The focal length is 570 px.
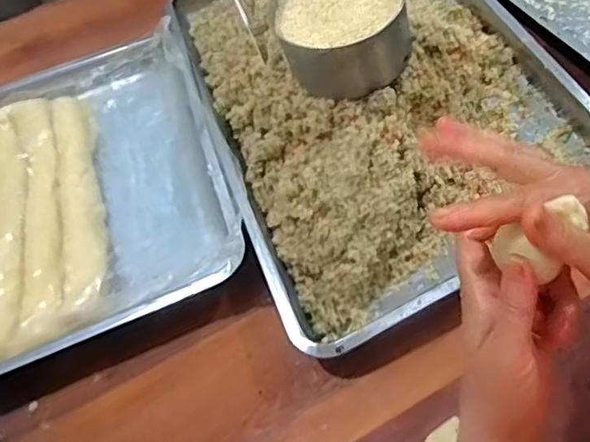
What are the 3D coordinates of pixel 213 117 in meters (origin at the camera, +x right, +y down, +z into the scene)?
(-0.091, -0.124, 0.688)

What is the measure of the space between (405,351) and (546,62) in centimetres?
36.0

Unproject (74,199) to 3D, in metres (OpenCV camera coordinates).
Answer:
(-0.245, -0.030, 0.725)

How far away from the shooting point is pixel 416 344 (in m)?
0.558

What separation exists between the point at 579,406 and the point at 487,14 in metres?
0.474

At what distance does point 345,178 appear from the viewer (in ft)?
1.858

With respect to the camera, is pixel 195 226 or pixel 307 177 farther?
pixel 195 226

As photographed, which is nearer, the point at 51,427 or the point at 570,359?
the point at 570,359

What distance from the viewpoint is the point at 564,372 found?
1.621ft

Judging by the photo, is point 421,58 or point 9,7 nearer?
point 421,58

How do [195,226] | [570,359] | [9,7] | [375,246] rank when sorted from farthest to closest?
[9,7] > [195,226] > [375,246] > [570,359]

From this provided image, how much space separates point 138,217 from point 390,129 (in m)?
0.303

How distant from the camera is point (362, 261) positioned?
560 mm

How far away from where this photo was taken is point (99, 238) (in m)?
0.690

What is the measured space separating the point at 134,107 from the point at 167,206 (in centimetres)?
16.6

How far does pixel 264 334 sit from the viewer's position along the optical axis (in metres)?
0.605

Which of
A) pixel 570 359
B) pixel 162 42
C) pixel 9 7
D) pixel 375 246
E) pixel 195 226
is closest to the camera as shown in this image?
pixel 570 359

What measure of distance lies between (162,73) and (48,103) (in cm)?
15.2

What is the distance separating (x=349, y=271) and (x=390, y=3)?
270 mm

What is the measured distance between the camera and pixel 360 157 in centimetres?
56.7

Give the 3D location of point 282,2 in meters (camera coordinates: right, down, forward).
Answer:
(-0.013, -0.232, 0.591)

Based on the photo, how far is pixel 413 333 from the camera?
560 millimetres

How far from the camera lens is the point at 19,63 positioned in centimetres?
89.5
